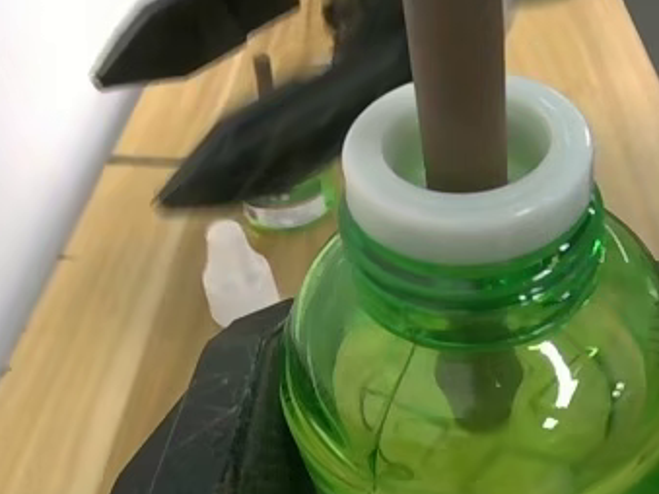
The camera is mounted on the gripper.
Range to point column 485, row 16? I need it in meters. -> Roughly 0.061 m.
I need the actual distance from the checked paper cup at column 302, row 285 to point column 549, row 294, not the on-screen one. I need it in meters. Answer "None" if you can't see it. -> None
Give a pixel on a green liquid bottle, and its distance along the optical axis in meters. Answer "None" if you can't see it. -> column 483, row 428, 0.070 m
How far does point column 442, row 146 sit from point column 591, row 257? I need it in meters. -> Roughly 0.018 m.
